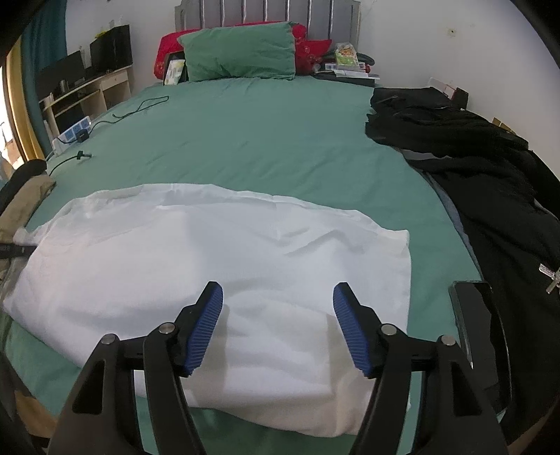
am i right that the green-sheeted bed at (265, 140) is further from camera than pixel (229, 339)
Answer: yep
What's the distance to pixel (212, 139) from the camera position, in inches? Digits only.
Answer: 14.4
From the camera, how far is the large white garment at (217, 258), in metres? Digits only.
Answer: 0.167
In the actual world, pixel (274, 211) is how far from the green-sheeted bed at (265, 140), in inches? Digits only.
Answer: 7.9
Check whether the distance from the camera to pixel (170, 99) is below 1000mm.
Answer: yep
